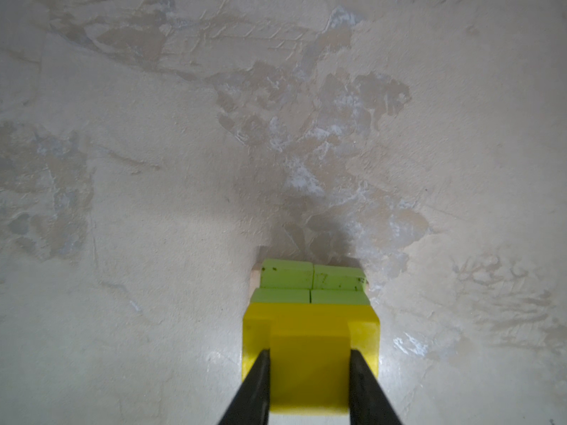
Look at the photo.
For alignment with the bright yellow block, how should the TCP move sideways and vertically in the tool frame? Say it as you would aloud. left by zero millimetres; up by seven millimetres
the depth at the bright yellow block? Say it as you would aloud. eighty-nine millimetres
